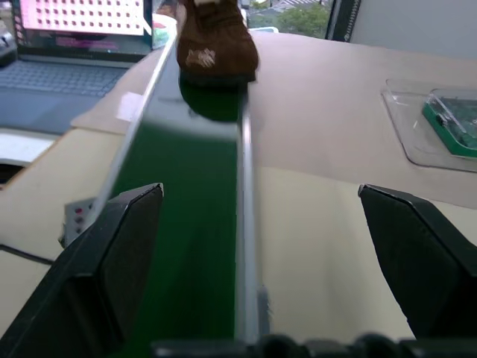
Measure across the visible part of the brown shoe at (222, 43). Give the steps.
Physical size ≈ 7.9 cm
Opposite edges: (178, 43), (253, 43)
Size in the image = 253 - 178 = 75 px
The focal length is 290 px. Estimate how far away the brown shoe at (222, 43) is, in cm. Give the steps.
Depth = focal length · physical size / size in the image = 290 · 7.9 / 75 = 30.5 cm
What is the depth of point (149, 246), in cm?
8.7
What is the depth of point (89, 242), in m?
0.065
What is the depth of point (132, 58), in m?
0.615
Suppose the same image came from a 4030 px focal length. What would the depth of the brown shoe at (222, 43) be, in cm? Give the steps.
Depth = focal length · physical size / size in the image = 4030 · 7.9 / 75 = 424.5 cm
